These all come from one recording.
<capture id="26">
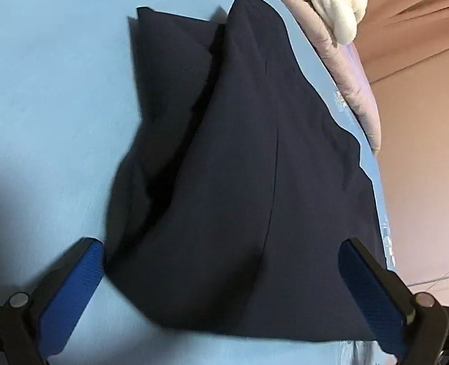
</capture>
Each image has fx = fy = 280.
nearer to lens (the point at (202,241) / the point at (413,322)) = point at (413,322)
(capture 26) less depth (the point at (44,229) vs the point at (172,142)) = point at (44,229)
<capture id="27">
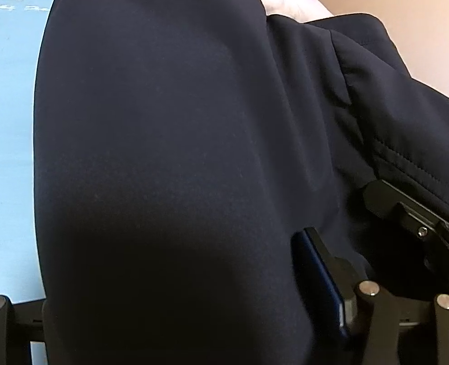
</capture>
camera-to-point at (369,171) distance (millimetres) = 144
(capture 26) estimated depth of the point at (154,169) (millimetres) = 142
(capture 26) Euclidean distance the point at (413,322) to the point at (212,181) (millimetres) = 116
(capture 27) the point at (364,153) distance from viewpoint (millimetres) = 147
